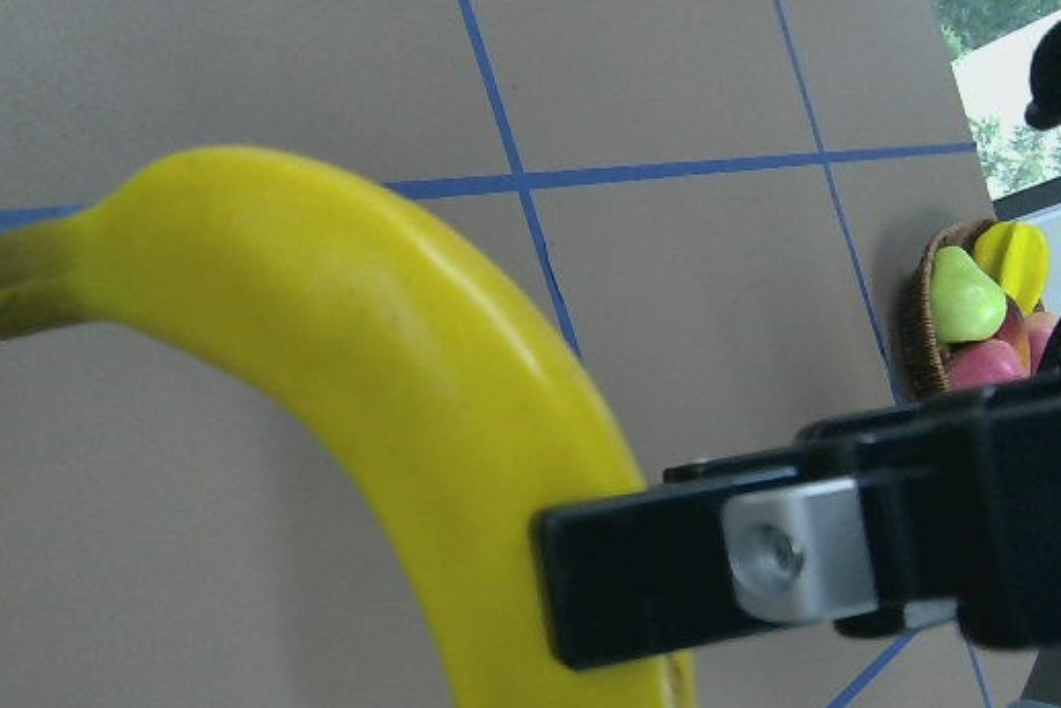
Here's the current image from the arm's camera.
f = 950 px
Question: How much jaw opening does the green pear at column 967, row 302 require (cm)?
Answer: 5.9

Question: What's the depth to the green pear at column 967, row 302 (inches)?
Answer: 32.0

